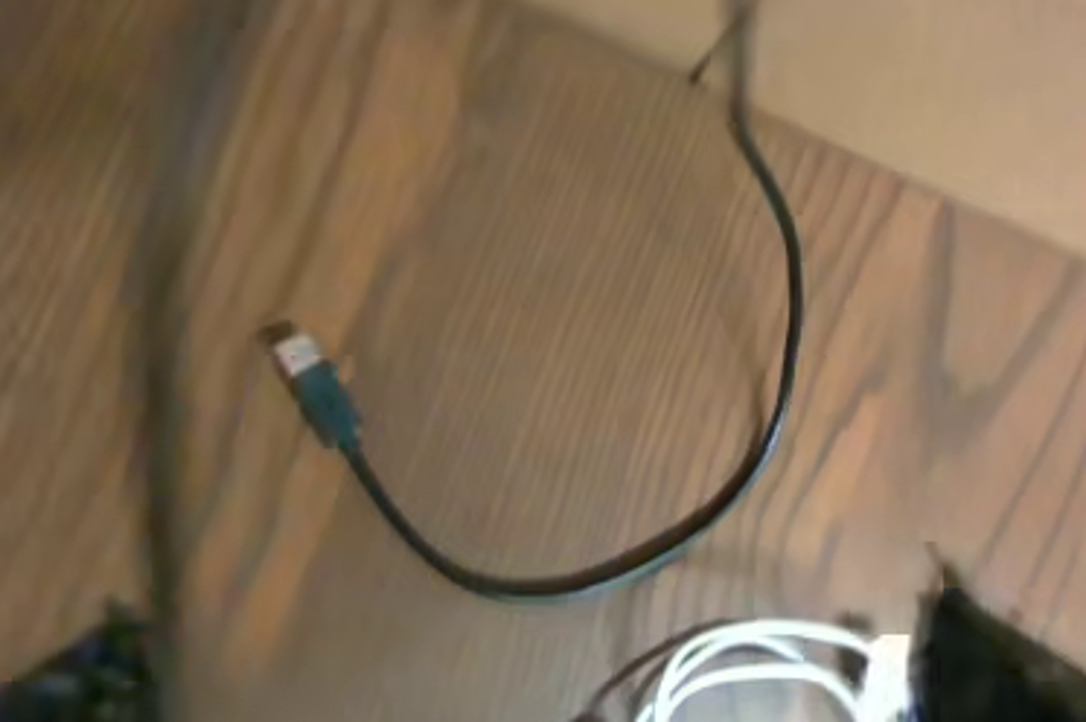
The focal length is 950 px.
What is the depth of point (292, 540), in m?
0.327
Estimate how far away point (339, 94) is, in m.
0.356
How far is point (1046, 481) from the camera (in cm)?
37.1
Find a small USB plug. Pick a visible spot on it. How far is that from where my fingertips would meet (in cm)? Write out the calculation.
Where the fingertips would meet: pixel (513, 709), depth ≈ 9.5 cm
Small USB plug: pixel (307, 371), depth ≈ 33.6 cm
Forward = object depth - fingertip depth = 33.6 - 9.5 = 24.1 cm
Right of the fingertips ≈ -7.4 cm
Down from the fingertips ≈ -3.2 cm
Distance = √(forward² + right² + down²) = √(24.1² + (-7.4)² + (-3.2)²) = 25.4 cm
